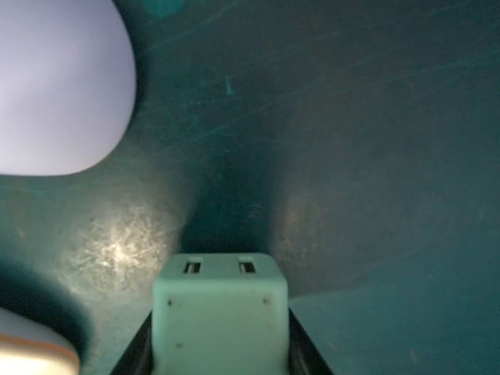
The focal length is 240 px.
Q1. distance from fingertips to the pale charger block at (x=219, y=341)? Answer in inches. Number only.
A1. 1.0

